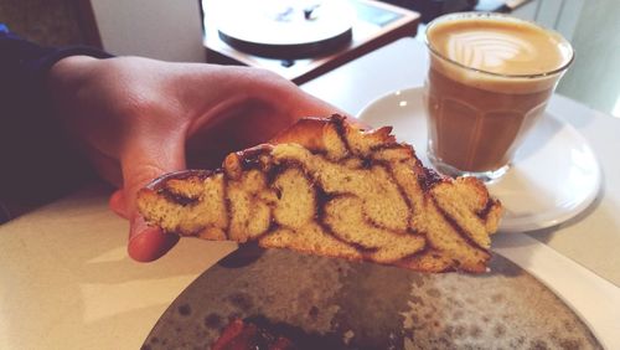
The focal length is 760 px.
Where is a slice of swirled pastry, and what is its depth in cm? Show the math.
Pixel: (334, 200)
Edges: (145, 188), (500, 215)
Apparent size = sqrt((500 - 145)**2 + (215 - 188)**2) = 356 px
True size ~ 14.0 cm
Depth = focal length * true size / apparent size = 760 * 14.0 / 356 = 29.9 cm
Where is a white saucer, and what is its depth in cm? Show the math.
Pixel: (531, 174)
Edges: (365, 107), (595, 196)
Apparent size = sqrt((595 - 365)**2 + (196 - 107)**2) = 247 px
True size ~ 13.3 cm
Depth = focal length * true size / apparent size = 760 * 13.3 / 247 = 40.9 cm
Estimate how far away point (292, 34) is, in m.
0.53
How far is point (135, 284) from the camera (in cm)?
36.1
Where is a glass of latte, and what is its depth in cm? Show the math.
Pixel: (487, 88)
Edges: (451, 175), (516, 19)
Apparent size = sqrt((516 - 451)**2 + (175 - 19)**2) = 169 px
True size ~ 8.9 cm
Depth = focal length * true size / apparent size = 760 * 8.9 / 169 = 40.0 cm
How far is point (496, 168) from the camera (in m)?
0.42
